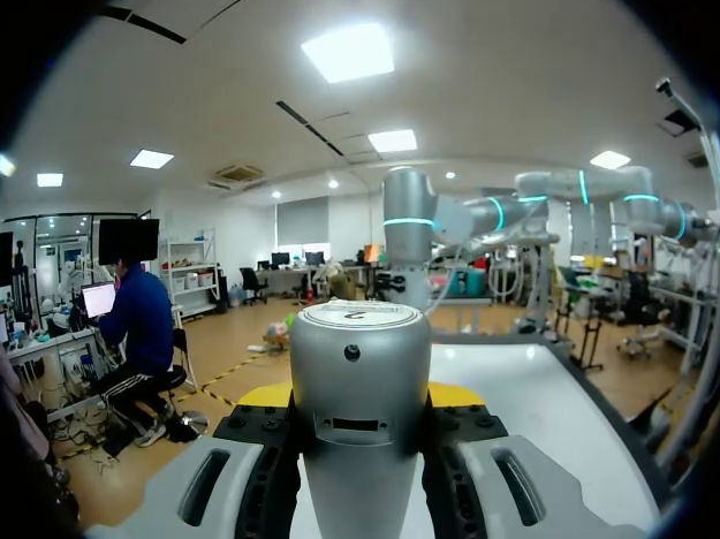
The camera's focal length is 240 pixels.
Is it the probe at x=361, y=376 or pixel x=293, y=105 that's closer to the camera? the probe at x=361, y=376
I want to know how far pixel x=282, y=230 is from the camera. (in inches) 226.7 in
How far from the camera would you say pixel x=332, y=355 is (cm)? 6.8 cm
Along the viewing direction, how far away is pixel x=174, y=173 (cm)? 302.8 cm
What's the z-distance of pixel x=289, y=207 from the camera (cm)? 567.7 cm
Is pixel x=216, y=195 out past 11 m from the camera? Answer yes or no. no
